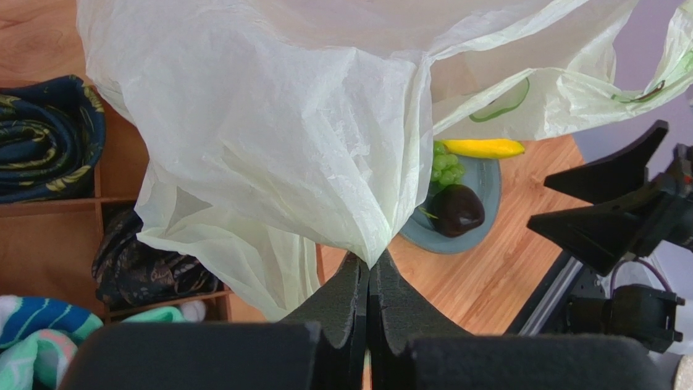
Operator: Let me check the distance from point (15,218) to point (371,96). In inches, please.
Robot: ~12.9 inches.
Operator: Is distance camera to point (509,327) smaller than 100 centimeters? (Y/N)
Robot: Y.
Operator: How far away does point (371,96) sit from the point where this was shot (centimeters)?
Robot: ~11.6 centimeters.
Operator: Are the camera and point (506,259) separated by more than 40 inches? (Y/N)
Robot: N.
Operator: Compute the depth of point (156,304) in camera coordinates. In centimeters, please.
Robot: ~30.5 centimeters.
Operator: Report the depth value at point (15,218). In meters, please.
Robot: ~0.315 meters.
